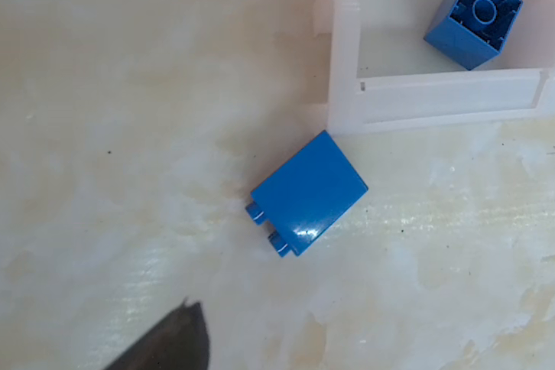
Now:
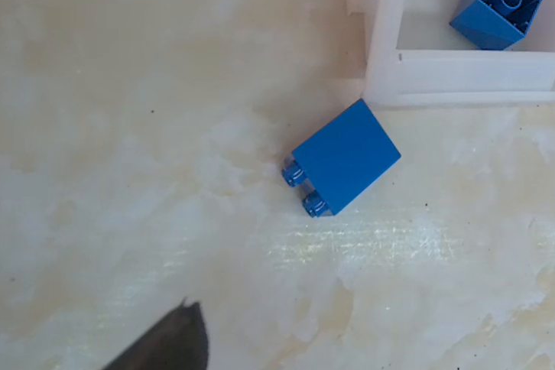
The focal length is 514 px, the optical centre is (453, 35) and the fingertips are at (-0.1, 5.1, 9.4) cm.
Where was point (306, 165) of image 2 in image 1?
[265, 206]
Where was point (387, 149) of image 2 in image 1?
[354, 182]
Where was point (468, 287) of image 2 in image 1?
[448, 314]
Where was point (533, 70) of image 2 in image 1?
[510, 88]
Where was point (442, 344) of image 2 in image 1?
out of view
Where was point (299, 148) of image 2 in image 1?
[259, 187]
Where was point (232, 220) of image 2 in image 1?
[197, 260]
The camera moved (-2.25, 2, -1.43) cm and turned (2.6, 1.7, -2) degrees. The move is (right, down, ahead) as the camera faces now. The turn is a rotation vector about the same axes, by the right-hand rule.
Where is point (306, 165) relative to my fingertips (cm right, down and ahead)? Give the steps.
Same point in image 1: (265, 206)
Lens distortion: small
With the camera's turn undone = (265, 206) rotated by (-2.6, -1.7, 2) degrees = (238, 227)
Parallax in x = 238 - 306 = -68 px
Pixels from centre = 238 - 453 = -215 px
Depth = (focal length * move right - pixels from centre * move ahead) / parallax = (514 * (-2.25) - (-215) * (-1.43)) / (-68) = (-1156.5 - 307.45) / (-68) = -1463.95 / (-68) = 21.5 cm
Right of the camera: about -6.2 cm
Down from the camera: about 5.1 cm
Offset = (right, down, depth) - fingertips = (-6.2, 5.1, 21.5) - (-0.1, 5.1, 9.4) = (-6.1, 0.0, 12.1) cm
Between the fingers? no
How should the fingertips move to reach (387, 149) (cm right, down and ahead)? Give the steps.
Same point in image 1: (354, 182)
Lens distortion: small
With the camera's turn undone = (354, 182) rotated by (-2.6, -1.7, 2) degrees = (331, 205)
Parallax in x = 331 - 387 = -56 px
Pixels from centre = 331 - 453 = -122 px
Depth = (focal length * move right - pixels from centre * move ahead) / parallax = (514 * (-2.25) - (-122) * (-1.43)) / (-56) = (-1156.5 - 174.46) / (-56) = -1330.96 / (-56) = 23.8 cm
Right of the camera: about -3.0 cm
Down from the camera: about 4.9 cm
Offset = (right, down, depth) - fingertips = (-3.0, 4.9, 23.8) - (-0.1, 5.1, 9.4) = (-2.9, -0.2, 14.4) cm
Between the fingers? no
